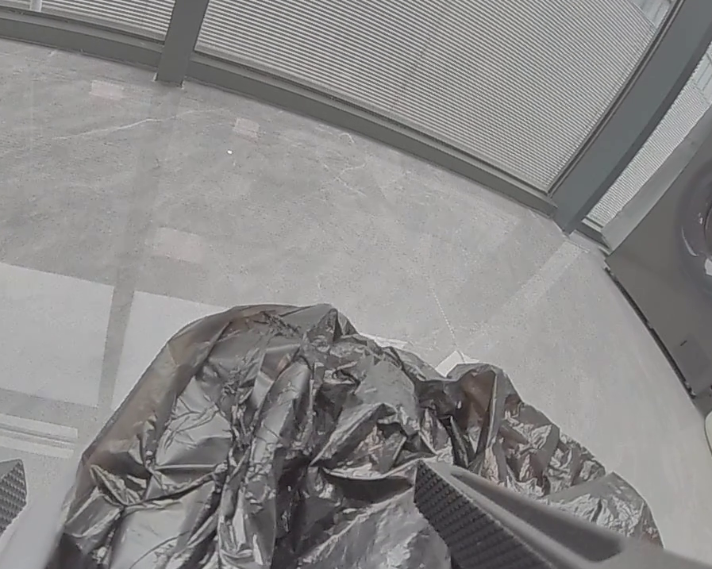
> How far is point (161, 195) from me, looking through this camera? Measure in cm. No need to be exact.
Point (161, 195) sits about 52 centimeters away.
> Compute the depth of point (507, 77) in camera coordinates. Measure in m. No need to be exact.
Looks like 1.17 meters.
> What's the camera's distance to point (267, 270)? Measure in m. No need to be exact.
Maybe 0.53 meters.
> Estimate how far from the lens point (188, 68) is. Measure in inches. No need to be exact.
Approximately 33 inches.
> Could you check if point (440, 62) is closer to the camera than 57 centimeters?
No
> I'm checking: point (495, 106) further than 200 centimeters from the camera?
No
